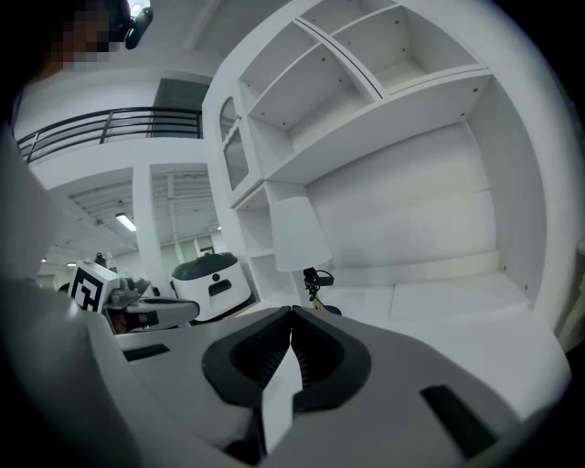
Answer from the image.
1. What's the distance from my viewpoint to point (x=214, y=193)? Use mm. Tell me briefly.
Close to 1603 mm.
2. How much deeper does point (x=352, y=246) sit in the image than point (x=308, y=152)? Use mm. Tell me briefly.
My estimate is 209 mm.
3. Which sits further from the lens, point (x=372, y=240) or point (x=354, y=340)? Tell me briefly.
I think point (x=372, y=240).
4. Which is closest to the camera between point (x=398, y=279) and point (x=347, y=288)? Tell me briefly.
It's point (x=398, y=279).
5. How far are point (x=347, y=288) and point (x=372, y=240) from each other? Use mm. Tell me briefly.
Approximately 231 mm.
